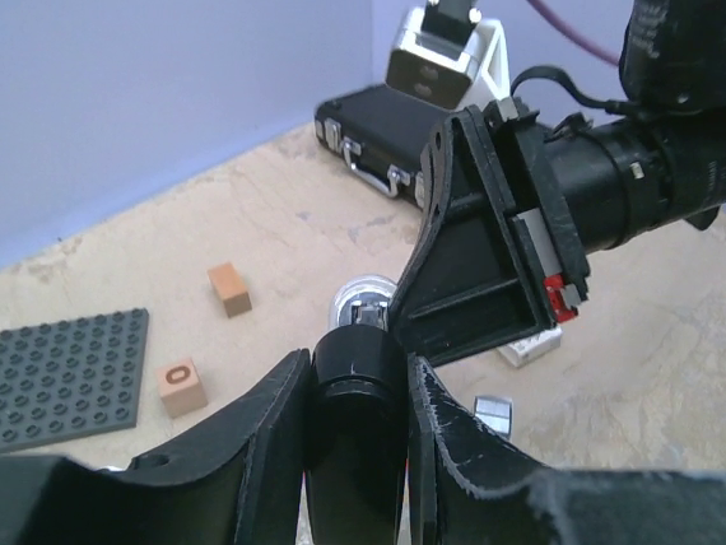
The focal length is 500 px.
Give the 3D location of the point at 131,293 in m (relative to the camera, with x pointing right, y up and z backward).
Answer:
(-0.233, -0.022, -0.509)

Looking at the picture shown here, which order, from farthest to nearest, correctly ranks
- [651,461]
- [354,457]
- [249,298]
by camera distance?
[249,298] > [651,461] > [354,457]

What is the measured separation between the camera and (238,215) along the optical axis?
1.992 feet

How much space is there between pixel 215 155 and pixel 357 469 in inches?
26.19

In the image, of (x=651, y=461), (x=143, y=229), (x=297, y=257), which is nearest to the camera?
(x=651, y=461)

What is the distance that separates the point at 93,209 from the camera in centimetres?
62.1

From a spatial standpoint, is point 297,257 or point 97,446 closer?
point 97,446

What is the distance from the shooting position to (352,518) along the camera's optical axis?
0.130 m

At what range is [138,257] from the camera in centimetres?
55.2

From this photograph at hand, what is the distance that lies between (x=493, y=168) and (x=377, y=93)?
56.1cm

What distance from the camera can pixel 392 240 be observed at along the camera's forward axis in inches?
22.29

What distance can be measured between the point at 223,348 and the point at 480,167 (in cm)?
32.3

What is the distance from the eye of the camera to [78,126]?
1.889 feet

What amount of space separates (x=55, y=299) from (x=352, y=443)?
48.8cm

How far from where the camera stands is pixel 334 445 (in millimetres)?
122

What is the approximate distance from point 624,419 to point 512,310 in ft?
0.818

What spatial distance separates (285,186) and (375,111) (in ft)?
0.519

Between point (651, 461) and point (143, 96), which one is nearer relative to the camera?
point (651, 461)

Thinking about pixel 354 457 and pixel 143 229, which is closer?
pixel 354 457

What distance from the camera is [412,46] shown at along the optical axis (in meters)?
0.222

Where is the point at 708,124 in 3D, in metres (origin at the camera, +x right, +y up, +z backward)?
(0.154, 0.066, -0.215)

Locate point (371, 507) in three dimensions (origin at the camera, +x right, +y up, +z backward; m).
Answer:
(0.002, -0.062, -0.128)

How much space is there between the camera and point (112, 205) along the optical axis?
633 millimetres
